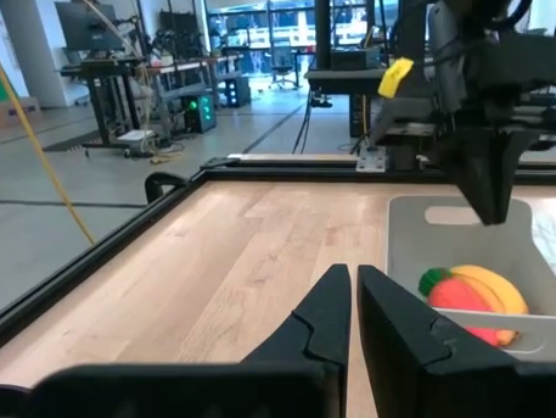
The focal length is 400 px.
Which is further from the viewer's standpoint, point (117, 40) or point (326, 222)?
point (117, 40)

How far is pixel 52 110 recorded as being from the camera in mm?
5396

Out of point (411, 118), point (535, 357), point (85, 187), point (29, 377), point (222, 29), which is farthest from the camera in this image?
point (222, 29)

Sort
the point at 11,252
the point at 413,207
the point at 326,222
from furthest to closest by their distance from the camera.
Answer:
the point at 11,252 → the point at 326,222 → the point at 413,207

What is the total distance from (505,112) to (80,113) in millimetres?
5648

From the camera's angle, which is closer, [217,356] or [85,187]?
[217,356]

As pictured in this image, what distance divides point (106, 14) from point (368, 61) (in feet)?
11.556

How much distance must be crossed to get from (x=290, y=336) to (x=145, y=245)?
0.491m

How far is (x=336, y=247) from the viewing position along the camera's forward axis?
1.541 ft

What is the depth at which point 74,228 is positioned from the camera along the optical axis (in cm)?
247.8

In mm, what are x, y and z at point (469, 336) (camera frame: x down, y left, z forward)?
(22, -32, 63)

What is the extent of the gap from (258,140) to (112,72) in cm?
142.9

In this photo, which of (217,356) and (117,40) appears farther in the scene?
(117,40)

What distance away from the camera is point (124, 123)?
159.37 inches

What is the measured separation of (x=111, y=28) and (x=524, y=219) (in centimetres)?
394.9

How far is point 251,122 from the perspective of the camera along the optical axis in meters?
4.457

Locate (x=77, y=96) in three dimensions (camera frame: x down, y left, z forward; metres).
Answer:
(-1.429, 2.546, 5.330)

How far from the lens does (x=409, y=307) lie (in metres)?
0.076

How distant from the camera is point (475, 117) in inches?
11.97

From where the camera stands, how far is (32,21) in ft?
15.956

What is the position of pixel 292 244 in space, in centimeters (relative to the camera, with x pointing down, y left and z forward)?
(4.4, -1.9, 49.0)

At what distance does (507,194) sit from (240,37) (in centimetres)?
475.8

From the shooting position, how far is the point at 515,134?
30.3 cm
